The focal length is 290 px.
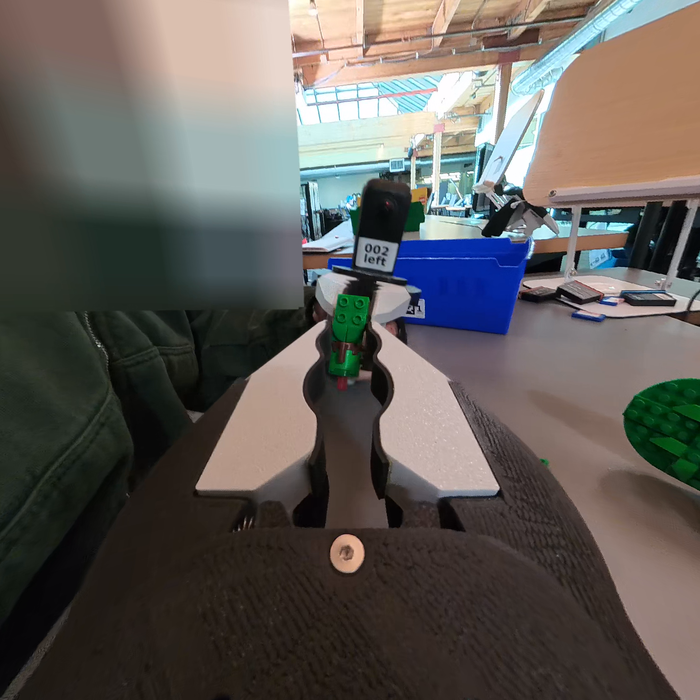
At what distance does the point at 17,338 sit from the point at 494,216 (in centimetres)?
83.7

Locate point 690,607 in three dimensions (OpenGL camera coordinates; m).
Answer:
(0.151, -0.114, -0.130)

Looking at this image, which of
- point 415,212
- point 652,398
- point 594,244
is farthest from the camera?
point 415,212

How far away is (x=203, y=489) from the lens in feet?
0.21

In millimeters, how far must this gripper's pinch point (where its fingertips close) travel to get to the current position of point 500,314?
306

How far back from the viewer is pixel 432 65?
4.96m

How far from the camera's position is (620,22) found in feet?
12.90

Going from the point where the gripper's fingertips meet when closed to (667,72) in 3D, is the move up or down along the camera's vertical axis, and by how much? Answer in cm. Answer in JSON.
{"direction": "up", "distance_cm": 36.5}

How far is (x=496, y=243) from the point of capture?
52.5 cm

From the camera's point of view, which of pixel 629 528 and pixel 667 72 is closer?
pixel 629 528

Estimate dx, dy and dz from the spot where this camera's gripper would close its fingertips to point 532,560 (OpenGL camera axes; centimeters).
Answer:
(3.3, -5.1, 10.1)

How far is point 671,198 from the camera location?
1.308 ft

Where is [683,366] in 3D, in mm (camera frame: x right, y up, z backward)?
(337, -17, -297)

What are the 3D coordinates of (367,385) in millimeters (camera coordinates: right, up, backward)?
(19, -38, -315)

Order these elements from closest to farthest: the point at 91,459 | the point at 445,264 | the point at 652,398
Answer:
the point at 91,459 < the point at 652,398 < the point at 445,264

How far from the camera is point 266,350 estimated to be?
356mm

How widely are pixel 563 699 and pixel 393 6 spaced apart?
6.48m

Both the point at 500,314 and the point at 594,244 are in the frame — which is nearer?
the point at 500,314

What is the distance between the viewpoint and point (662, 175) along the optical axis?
1.330 feet

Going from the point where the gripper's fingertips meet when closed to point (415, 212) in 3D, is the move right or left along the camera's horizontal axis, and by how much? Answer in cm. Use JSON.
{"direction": "right", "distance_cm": 24.3}

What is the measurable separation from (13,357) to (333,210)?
4607mm

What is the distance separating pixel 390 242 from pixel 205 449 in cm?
25.8

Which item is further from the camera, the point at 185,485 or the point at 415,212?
the point at 415,212

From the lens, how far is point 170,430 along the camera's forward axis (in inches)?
10.06

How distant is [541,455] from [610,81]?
60.2 cm

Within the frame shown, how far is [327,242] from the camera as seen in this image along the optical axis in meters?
0.76

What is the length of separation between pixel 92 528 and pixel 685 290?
81.6cm
